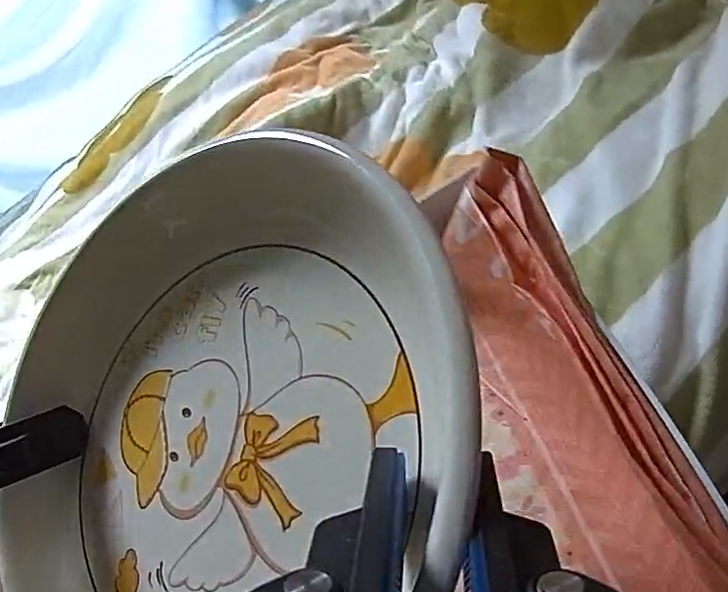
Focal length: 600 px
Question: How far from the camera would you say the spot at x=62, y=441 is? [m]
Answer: roughly 0.17 meters

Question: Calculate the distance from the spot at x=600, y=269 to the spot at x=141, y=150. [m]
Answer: roughly 0.73 meters

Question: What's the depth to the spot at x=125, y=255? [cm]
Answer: roughly 18 centimeters

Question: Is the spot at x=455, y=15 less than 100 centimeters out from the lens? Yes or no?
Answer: yes

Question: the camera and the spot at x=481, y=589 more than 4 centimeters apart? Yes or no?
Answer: yes

